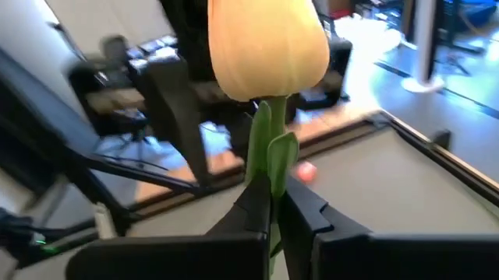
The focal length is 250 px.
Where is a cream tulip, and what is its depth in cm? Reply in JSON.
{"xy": [269, 46], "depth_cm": 8.1}
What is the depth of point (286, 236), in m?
0.085
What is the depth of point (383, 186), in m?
0.525
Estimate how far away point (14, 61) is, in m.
2.535
